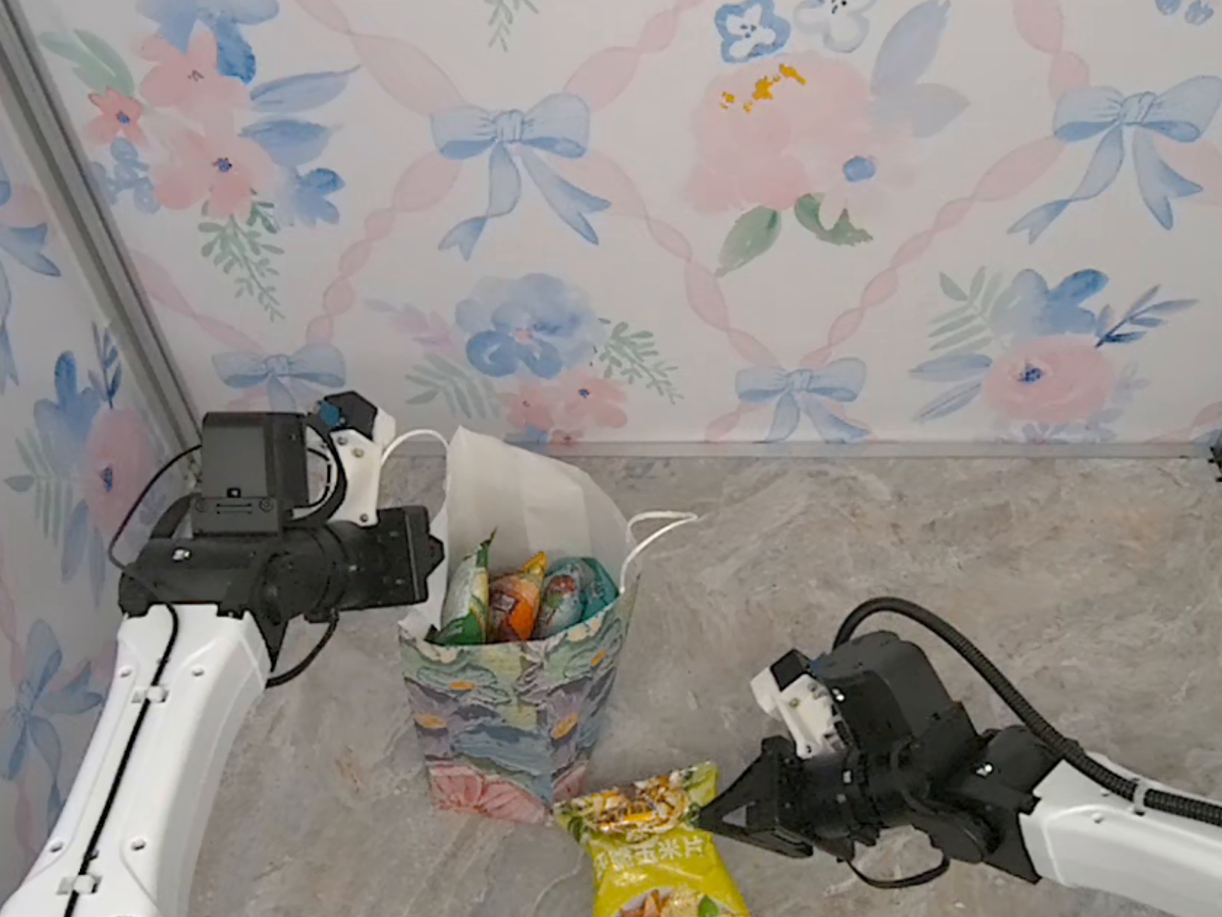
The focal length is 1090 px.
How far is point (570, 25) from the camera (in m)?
0.916
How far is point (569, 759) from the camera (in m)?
0.889
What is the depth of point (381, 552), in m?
0.727
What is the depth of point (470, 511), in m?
0.948
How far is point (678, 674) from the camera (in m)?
1.047
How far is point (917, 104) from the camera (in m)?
0.961
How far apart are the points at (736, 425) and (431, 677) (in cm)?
58.4
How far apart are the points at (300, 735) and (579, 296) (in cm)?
51.4
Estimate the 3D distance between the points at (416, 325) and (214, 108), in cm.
27.5
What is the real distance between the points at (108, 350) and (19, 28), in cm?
30.8
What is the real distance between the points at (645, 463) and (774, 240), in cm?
28.4
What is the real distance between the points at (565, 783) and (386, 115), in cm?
60.9
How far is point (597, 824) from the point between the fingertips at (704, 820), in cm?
8.1
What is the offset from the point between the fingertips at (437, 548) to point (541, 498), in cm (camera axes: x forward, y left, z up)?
5.5, -7.4, 4.1
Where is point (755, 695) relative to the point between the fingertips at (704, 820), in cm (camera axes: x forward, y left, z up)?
-0.6, -3.8, 9.5
